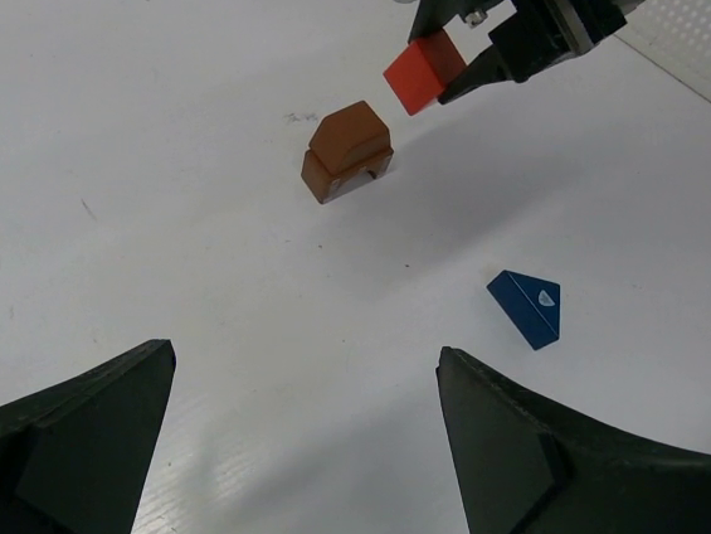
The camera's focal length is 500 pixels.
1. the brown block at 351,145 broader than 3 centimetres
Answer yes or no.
Yes
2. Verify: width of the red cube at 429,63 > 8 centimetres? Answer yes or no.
No
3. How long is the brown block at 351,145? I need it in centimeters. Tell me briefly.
Estimated 6.7 centimetres.
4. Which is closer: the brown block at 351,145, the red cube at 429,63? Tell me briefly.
Pretty sure it's the red cube.
